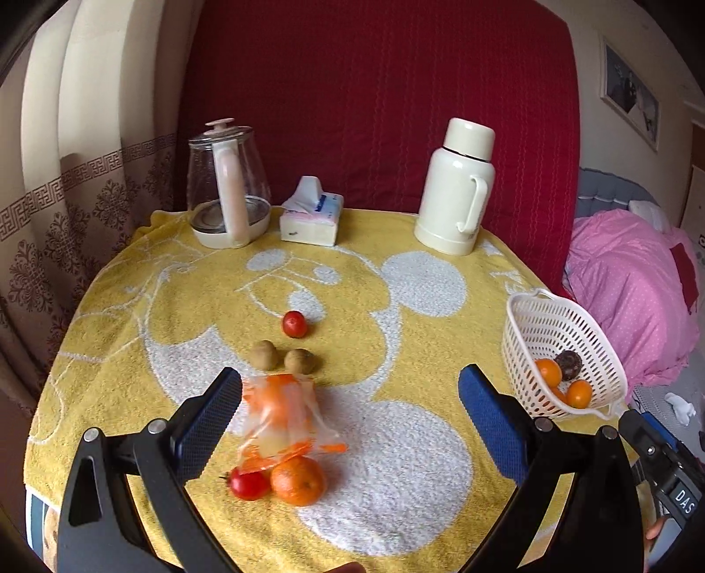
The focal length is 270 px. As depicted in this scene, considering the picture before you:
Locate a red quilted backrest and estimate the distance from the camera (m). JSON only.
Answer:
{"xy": [375, 97], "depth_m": 0.774}

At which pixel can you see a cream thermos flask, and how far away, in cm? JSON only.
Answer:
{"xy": [456, 185], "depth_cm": 40.5}

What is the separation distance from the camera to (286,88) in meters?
0.743

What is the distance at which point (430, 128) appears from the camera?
0.824 meters

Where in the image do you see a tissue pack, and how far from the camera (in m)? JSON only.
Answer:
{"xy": [313, 217], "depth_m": 0.422}

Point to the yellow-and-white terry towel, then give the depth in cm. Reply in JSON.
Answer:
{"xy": [396, 462], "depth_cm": 19.1}

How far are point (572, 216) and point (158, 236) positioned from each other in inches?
59.95

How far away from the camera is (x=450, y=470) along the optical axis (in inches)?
7.25

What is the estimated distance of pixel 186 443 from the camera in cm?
6.0

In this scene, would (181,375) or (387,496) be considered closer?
(387,496)

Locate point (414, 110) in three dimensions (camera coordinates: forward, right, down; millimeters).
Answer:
(796, 232, -645)

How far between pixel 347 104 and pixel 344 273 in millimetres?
743

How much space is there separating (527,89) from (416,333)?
3.922 ft

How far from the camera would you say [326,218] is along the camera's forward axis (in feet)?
1.391

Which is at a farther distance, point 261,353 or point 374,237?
point 374,237

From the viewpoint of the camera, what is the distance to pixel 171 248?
0.394m

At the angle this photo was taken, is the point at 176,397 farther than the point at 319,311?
No

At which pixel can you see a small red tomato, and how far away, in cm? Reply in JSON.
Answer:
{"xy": [294, 324], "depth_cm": 27.9}

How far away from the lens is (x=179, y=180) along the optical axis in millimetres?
867

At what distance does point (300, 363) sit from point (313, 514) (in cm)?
13.6

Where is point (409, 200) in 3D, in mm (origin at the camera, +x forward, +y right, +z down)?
(934, 216, -330)

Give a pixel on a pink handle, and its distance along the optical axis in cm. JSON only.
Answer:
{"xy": [229, 185], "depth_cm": 30.9}

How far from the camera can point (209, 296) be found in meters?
0.317
